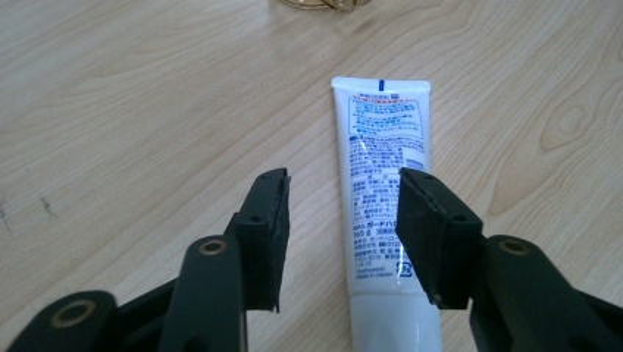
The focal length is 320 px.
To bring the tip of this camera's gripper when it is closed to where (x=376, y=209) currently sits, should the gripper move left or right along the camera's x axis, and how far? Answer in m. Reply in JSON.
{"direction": "right", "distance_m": 0.020}

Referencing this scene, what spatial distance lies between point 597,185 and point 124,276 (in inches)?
10.51

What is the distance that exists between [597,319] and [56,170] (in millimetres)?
238

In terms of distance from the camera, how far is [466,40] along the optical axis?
22.2cm

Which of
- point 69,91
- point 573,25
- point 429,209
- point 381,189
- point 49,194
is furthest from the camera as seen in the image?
point 573,25

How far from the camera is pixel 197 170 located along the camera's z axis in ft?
0.607

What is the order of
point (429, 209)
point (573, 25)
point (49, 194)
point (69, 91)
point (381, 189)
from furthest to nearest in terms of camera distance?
point (573, 25), point (69, 91), point (49, 194), point (381, 189), point (429, 209)

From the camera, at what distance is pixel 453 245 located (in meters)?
0.072

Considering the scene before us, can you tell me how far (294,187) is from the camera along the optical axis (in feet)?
0.597

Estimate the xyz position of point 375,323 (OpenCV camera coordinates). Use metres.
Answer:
(0.028, 0.066, 0.141)

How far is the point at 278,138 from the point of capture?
0.633ft

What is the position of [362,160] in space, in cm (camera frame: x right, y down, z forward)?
(2.5, -0.8, 16.1)

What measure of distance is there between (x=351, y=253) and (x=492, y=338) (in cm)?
8.9

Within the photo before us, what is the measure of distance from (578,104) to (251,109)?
0.209 m

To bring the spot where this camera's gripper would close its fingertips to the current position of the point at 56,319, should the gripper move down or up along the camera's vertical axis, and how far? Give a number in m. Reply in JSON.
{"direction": "down", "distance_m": 0.016}

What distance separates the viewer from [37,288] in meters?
0.162

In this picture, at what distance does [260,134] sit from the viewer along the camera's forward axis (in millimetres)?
194

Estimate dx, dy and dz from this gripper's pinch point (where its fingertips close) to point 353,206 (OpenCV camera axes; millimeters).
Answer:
(10, 7, 38)

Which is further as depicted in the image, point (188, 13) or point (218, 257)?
point (188, 13)

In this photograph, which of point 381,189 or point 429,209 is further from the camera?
point 381,189

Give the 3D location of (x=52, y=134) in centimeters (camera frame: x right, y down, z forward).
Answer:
(-15.9, -2.6, 19.4)

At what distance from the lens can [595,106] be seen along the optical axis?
203 millimetres

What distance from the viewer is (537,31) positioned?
225 millimetres

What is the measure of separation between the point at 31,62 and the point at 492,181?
1.002ft

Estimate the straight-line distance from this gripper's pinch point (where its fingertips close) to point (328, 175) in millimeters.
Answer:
72

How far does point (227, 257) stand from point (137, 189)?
14.1cm

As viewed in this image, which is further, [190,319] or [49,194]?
[49,194]
